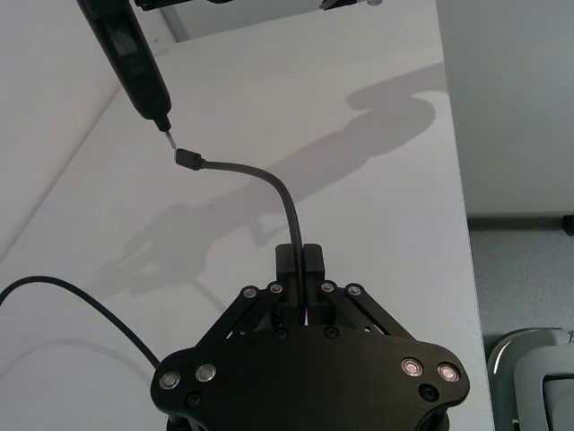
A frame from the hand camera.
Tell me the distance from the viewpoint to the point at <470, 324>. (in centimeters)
25.3
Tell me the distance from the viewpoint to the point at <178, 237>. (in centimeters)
39.4
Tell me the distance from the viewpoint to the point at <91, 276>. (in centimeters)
38.5
